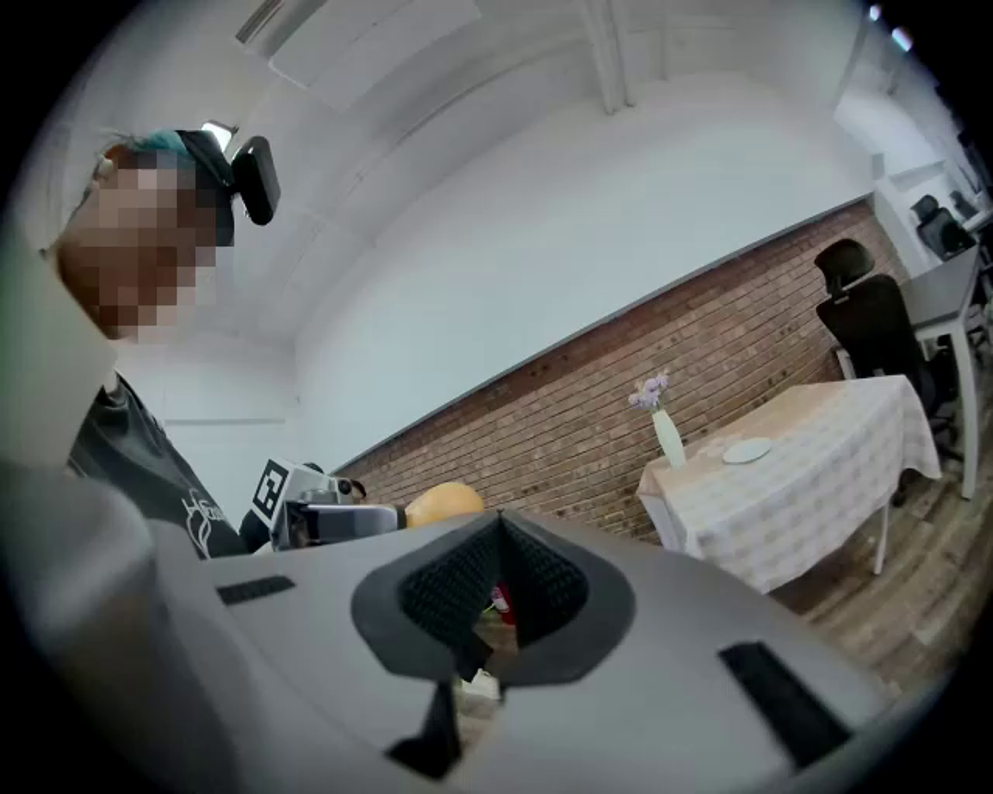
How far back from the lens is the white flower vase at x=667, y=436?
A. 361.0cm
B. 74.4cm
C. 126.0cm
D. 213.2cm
B. 74.4cm
